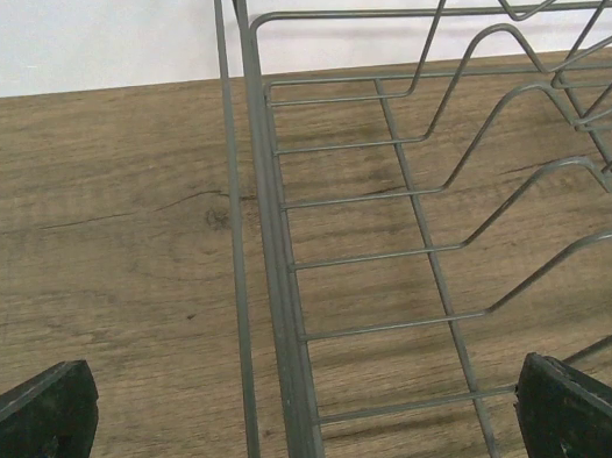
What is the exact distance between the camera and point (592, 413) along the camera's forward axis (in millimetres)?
71

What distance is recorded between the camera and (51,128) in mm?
240

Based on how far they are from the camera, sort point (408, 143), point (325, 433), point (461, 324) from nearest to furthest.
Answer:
point (325, 433), point (461, 324), point (408, 143)

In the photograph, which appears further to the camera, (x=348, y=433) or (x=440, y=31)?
(x=440, y=31)

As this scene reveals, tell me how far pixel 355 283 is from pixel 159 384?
3.73 inches

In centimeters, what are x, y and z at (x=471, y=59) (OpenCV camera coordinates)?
(10.3, -10.5, 28.0)

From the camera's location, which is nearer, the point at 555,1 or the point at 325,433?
the point at 325,433

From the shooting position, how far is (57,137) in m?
0.237

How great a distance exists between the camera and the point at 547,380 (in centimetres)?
8.4

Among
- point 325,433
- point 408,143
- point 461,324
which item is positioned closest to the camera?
point 325,433

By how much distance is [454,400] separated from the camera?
0.191 meters

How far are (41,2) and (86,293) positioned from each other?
0.435 feet

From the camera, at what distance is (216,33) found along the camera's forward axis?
0.756 feet

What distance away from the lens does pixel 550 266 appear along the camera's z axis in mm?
217

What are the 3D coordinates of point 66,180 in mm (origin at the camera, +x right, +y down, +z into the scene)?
(-120, -24, 227)

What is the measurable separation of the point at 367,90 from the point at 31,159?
0.608 ft

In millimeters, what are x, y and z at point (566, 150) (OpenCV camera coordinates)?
(147, -44, 255)

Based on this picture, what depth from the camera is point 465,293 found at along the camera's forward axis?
0.700ft

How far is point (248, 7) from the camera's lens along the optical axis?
0.721ft

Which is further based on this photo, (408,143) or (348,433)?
(408,143)

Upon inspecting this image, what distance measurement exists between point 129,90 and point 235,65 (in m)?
0.061

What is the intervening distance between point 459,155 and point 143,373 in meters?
0.191
